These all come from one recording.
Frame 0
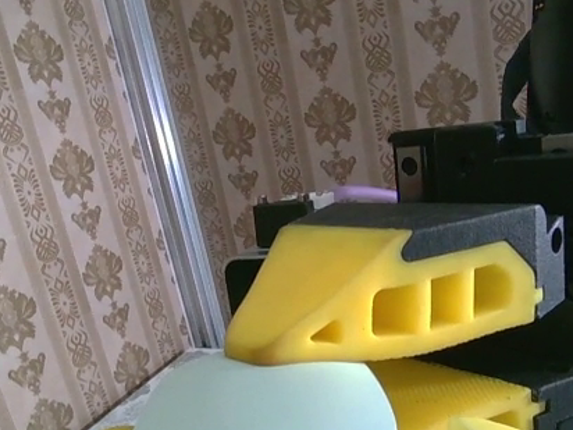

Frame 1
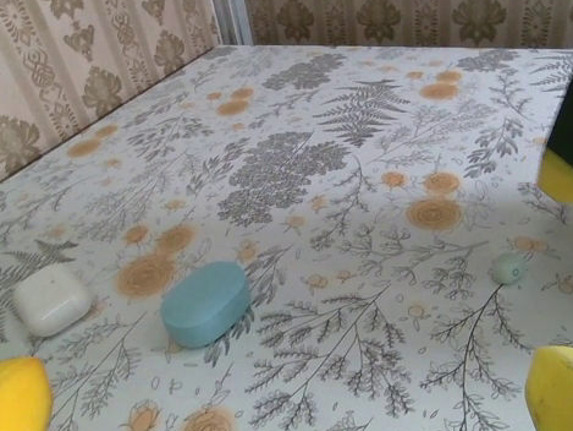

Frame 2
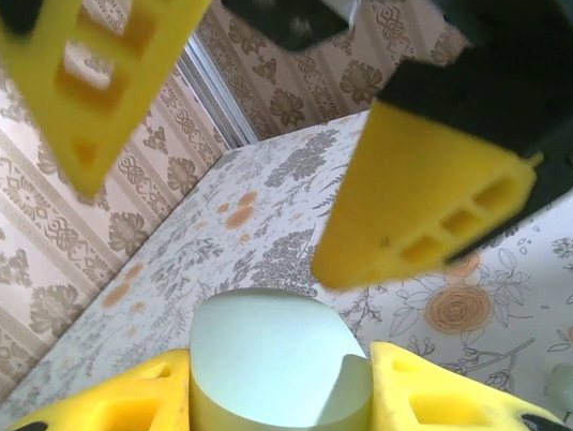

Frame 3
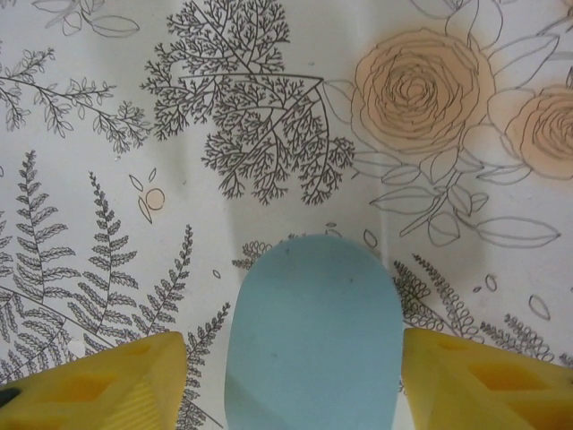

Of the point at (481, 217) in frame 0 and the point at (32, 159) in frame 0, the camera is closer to the point at (481, 217) in frame 0.
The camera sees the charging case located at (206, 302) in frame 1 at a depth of 11in.
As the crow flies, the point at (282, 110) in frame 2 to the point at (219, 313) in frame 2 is 26in.
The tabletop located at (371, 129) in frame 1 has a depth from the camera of 19in.
